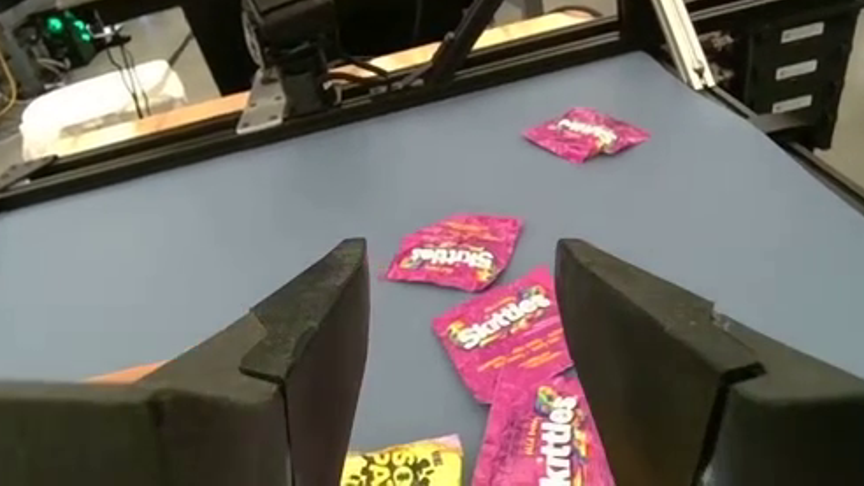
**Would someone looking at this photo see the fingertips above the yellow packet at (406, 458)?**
Yes.

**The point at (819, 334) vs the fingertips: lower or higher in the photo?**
Lower.

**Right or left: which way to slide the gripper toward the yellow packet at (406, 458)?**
Left.

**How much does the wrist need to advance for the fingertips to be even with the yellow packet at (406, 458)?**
Roughly 9.8 centimeters.

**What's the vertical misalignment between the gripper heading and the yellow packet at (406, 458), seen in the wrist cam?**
15.0 centimeters down.

